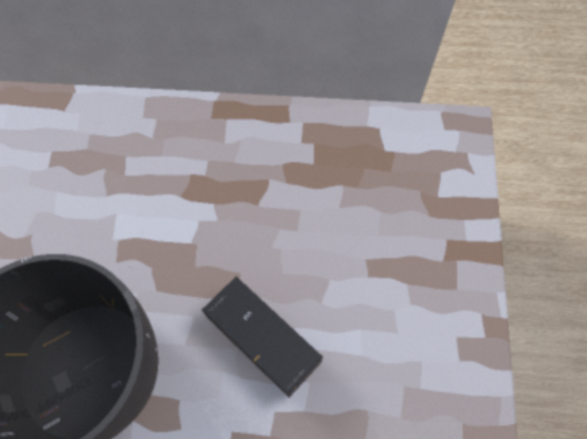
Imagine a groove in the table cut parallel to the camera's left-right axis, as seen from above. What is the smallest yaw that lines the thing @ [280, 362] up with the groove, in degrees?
43°
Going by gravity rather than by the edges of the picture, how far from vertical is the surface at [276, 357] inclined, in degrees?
90°
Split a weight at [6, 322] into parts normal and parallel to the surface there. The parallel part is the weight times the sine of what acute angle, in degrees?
81°
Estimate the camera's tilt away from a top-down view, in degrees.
25°
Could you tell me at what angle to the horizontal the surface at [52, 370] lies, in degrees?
0°
